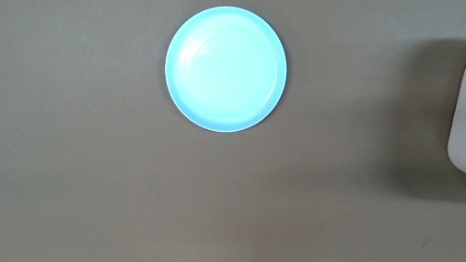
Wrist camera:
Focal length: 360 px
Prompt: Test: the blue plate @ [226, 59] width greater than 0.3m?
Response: no

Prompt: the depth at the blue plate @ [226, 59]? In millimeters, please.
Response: The depth is 550mm.

